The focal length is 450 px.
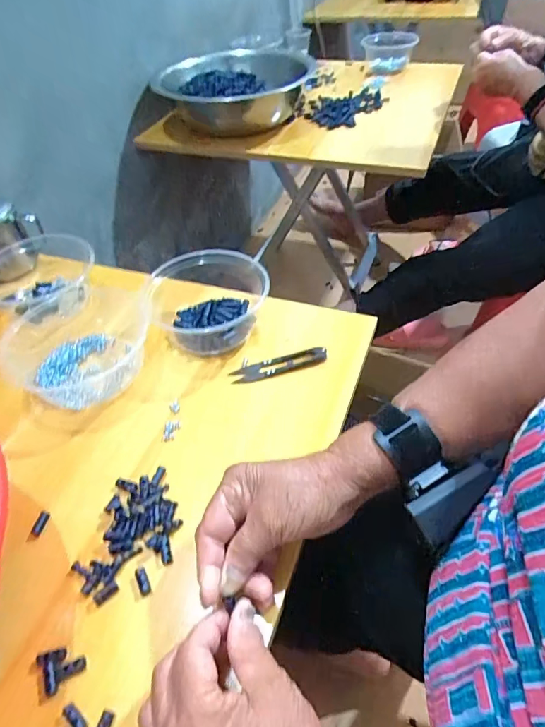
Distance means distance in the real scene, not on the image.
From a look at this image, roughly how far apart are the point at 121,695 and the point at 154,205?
4.445 feet

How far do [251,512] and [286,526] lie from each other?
1.02 inches

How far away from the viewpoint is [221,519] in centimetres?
30.4

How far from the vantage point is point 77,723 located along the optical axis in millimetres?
280

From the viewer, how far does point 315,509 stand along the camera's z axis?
0.966ft

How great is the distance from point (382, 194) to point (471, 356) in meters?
1.17

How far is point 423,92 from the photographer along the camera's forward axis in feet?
3.30

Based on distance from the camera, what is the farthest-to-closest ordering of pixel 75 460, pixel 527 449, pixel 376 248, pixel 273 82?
pixel 376 248 → pixel 273 82 → pixel 75 460 → pixel 527 449

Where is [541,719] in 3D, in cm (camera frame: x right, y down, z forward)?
(11.2, 14.8, 18.4)

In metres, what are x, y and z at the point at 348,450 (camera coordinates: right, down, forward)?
(0.054, 0.062, 0.315)

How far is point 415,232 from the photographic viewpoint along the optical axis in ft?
4.94

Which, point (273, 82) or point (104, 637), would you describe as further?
point (273, 82)

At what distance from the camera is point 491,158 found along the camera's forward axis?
1048 mm

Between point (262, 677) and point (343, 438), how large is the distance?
0.15 metres

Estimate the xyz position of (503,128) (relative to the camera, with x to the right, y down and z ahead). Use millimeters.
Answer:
(634, -642, 1233)

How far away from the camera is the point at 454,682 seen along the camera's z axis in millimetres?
243

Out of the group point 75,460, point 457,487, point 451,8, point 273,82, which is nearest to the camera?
point 457,487

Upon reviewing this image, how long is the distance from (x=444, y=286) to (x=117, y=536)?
2.818 ft

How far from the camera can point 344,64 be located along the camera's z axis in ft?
3.66

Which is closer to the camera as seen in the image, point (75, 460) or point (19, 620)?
point (19, 620)

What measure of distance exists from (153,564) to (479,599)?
22.9 cm

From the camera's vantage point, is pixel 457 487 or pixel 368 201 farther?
pixel 368 201

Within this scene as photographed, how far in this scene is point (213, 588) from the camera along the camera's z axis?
0.940 ft
